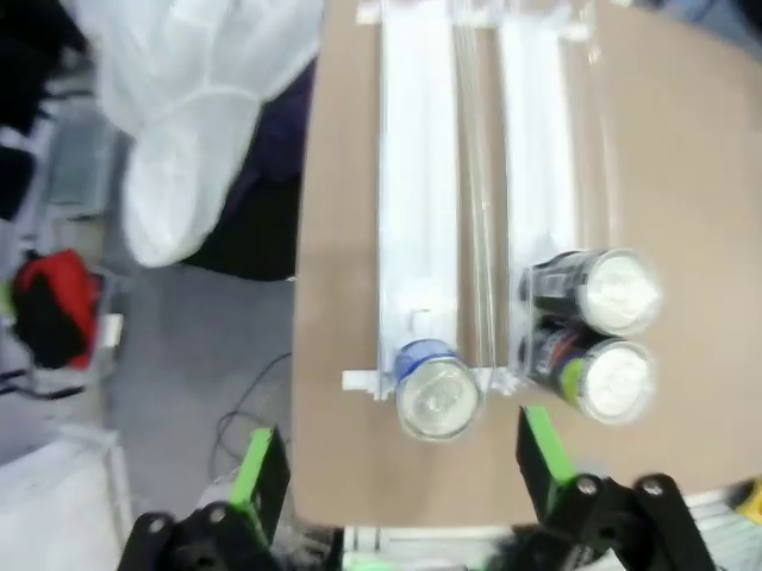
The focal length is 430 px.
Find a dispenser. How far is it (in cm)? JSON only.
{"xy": [416, 177], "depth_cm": 37.9}
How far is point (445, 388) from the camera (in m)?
0.246
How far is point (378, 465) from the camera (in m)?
0.391
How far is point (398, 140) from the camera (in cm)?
37.7
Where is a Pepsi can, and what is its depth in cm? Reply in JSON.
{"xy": [609, 377], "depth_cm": 24.4}
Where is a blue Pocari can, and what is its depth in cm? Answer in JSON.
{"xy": [438, 393], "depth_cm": 24.6}
